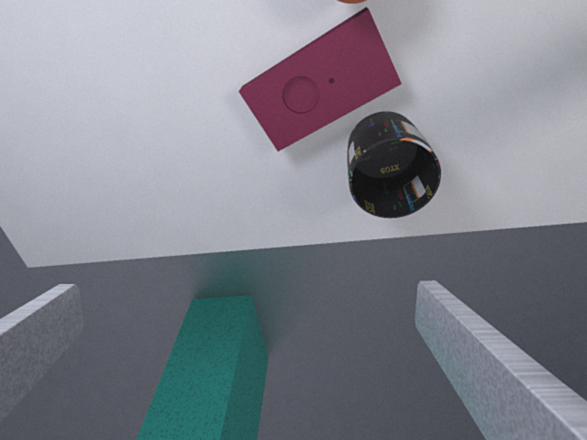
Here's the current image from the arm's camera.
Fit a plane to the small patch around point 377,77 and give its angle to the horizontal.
0 deg
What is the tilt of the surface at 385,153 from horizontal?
0 deg
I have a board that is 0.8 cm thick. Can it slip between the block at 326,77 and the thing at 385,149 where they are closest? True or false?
true
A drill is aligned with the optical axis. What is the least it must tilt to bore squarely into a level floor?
33 deg
